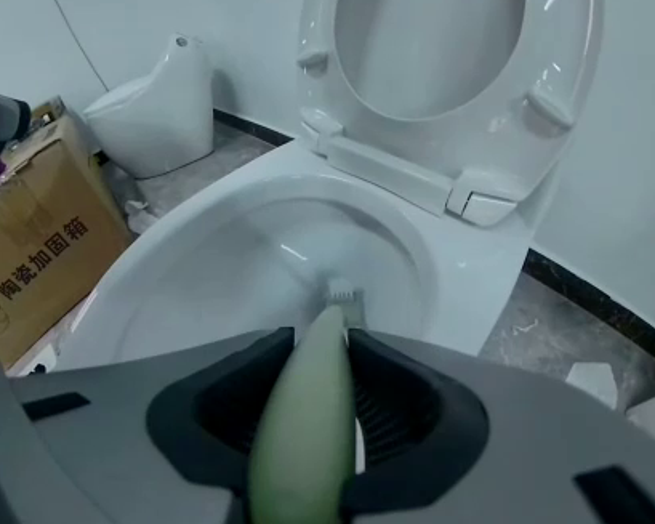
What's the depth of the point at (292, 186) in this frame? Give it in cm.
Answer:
I'd say 33.3 cm.
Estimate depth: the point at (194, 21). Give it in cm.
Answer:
It's about 83.4 cm away.
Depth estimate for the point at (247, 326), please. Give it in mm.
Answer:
The point at (247, 326) sits about 384 mm away.
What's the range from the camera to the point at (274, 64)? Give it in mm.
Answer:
The depth is 770 mm.
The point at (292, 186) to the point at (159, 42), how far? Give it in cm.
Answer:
My estimate is 170.5 cm.
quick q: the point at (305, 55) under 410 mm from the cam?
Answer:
Yes
